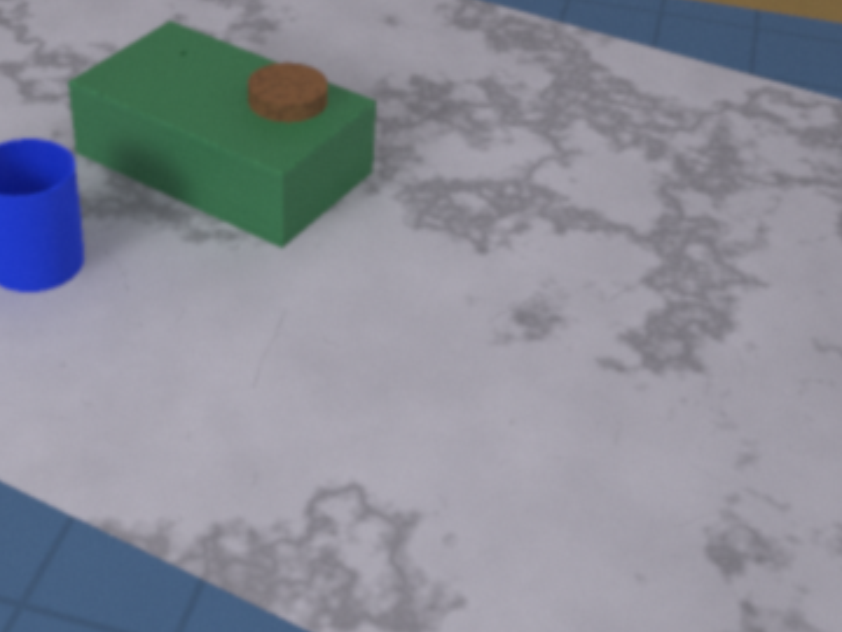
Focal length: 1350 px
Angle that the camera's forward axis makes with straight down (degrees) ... 49
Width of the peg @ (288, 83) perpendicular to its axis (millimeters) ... 37
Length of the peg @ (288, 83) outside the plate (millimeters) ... 9
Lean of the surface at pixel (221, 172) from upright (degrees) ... 0
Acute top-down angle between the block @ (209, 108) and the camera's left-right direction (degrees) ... 32
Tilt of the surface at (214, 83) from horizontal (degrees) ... 0
